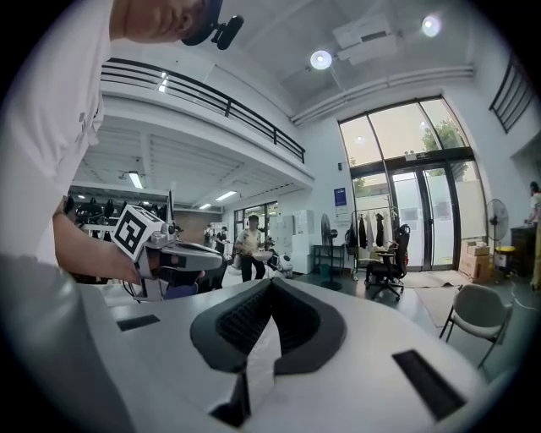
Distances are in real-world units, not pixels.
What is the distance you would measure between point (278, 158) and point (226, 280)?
3303 millimetres

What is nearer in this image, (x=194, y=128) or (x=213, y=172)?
(x=194, y=128)

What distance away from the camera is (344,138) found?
125.52 inches

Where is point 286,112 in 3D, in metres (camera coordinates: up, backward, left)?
(3.394, -3.536, -0.493)

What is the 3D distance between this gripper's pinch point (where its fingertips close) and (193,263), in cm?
13.7

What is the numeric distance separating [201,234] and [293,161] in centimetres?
456.9

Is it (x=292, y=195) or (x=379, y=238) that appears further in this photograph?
(x=292, y=195)

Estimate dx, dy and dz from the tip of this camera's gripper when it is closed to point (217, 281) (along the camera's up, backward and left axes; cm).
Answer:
(-85.8, -148.0, 73.6)

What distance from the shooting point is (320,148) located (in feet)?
11.334

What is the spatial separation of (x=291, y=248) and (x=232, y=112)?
3.525 meters

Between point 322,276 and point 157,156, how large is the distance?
445.7cm

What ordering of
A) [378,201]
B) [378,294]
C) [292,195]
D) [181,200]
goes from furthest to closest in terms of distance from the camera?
[181,200], [292,195], [378,201], [378,294]

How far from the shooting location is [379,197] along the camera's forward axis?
8.335 ft

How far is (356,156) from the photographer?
295.4 centimetres

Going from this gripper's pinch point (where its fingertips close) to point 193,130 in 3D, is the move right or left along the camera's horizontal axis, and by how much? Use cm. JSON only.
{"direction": "left", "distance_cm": 105.7}

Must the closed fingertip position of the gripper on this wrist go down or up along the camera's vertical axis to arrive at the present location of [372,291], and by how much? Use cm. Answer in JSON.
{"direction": "down", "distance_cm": 126.5}

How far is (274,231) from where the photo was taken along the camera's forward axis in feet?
12.560

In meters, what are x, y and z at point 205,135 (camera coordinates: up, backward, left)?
(1.136, -1.525, 0.927)

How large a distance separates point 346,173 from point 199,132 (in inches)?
130.00

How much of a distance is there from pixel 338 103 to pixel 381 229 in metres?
3.656

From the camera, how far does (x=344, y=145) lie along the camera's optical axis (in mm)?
3097

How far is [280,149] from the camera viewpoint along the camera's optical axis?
96.31 inches

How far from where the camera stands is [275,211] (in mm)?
4688

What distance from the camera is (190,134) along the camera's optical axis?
1.387 metres

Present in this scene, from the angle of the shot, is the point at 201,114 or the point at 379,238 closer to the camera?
the point at 201,114

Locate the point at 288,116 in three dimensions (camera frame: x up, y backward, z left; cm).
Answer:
(336.4, -366.3, -59.1)

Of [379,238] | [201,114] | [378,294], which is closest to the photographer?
[201,114]
